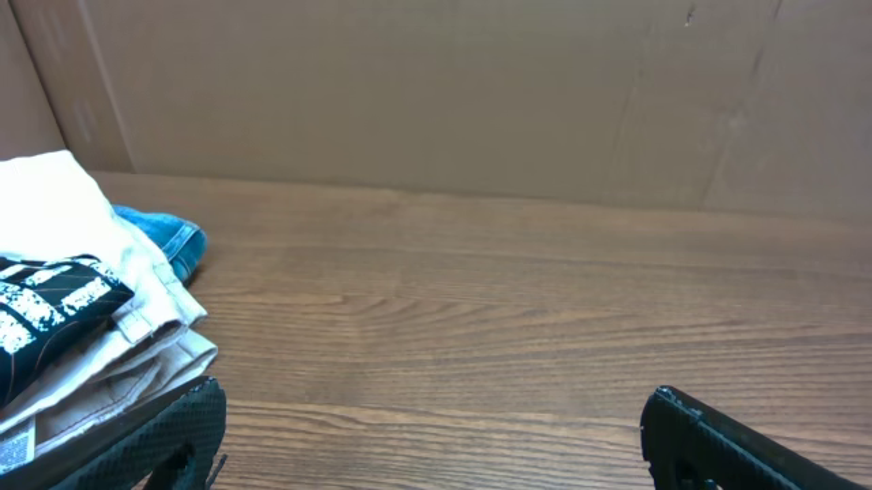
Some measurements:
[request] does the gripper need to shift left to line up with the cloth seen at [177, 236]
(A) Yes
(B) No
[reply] A
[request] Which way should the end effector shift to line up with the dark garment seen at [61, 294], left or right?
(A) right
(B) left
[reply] B
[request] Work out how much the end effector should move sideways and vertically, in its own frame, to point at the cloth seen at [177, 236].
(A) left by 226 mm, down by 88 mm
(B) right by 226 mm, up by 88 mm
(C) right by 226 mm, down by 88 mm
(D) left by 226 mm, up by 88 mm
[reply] A
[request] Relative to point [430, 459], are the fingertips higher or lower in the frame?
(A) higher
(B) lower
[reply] A
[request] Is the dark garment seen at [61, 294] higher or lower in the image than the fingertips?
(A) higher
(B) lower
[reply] A
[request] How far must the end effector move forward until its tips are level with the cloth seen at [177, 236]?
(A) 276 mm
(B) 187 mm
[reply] A
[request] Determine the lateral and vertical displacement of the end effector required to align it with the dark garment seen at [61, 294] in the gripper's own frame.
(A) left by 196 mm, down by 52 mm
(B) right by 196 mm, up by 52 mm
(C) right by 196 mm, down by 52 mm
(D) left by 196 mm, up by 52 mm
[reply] A
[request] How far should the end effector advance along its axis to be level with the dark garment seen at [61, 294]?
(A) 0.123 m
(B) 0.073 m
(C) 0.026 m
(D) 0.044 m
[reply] A
